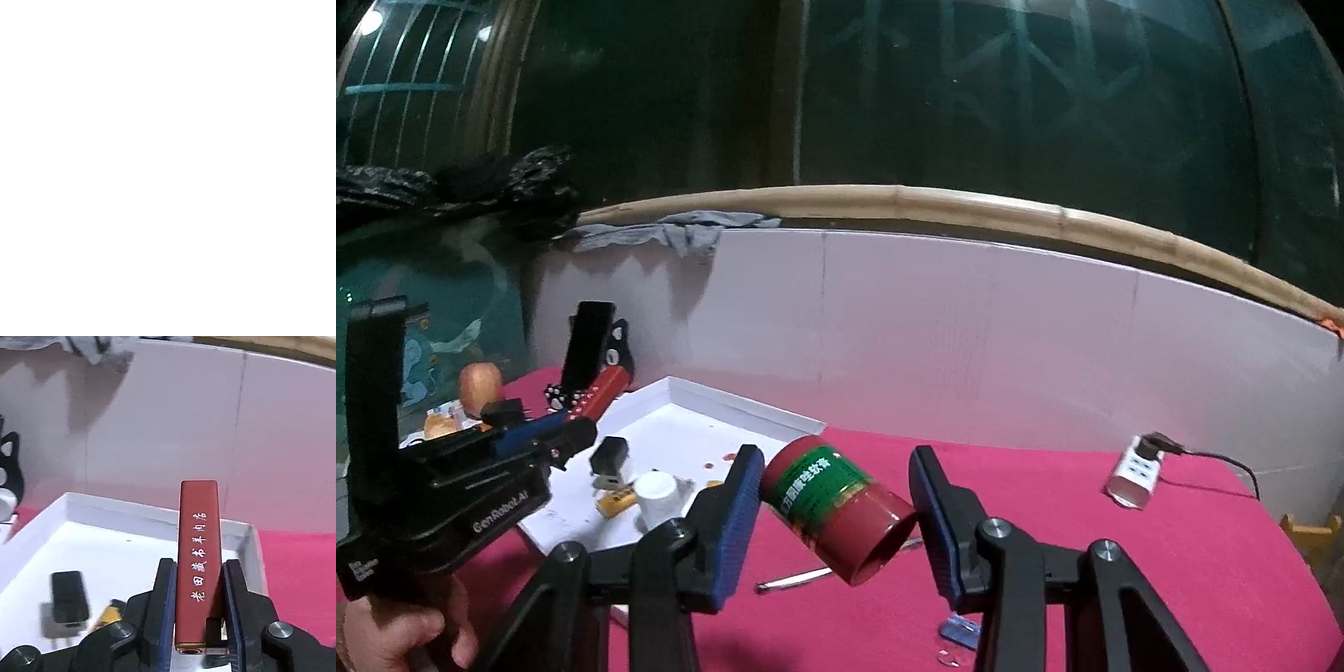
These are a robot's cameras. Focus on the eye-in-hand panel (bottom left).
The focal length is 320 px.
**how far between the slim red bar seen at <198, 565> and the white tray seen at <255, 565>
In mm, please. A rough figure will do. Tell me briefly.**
226 millimeters

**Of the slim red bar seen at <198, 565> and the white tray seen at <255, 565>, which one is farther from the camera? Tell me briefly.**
Looks like the white tray.

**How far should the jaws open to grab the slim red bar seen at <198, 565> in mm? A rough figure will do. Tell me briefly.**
Somewhere near 16 millimeters.

